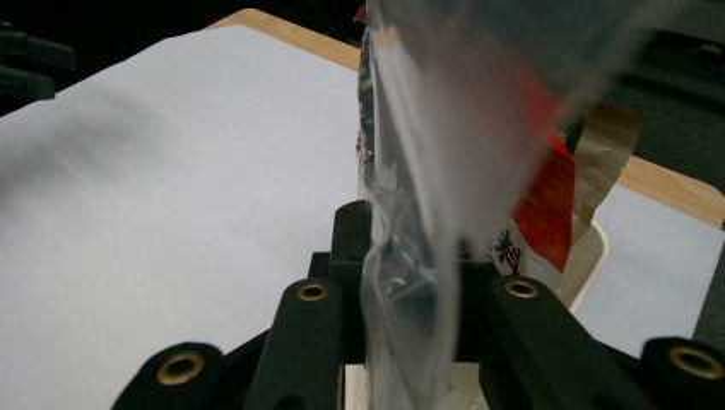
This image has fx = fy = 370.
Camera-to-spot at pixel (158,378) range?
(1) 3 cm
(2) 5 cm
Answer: 2
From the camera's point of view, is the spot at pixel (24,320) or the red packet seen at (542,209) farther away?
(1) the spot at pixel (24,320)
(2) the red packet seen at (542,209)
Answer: 1
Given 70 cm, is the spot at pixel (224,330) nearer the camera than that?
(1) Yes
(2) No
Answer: 1
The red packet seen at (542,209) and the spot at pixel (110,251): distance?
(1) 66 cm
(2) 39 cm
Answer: 2
